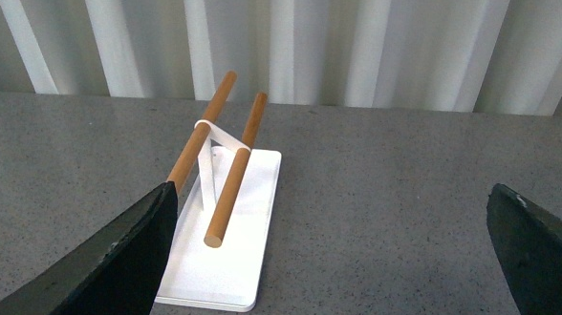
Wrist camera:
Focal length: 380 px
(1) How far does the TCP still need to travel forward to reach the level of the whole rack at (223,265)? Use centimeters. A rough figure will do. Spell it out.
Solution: nineteen centimetres
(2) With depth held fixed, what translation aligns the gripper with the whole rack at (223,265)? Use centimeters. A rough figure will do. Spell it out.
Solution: eight centimetres to the left, twenty-seven centimetres down
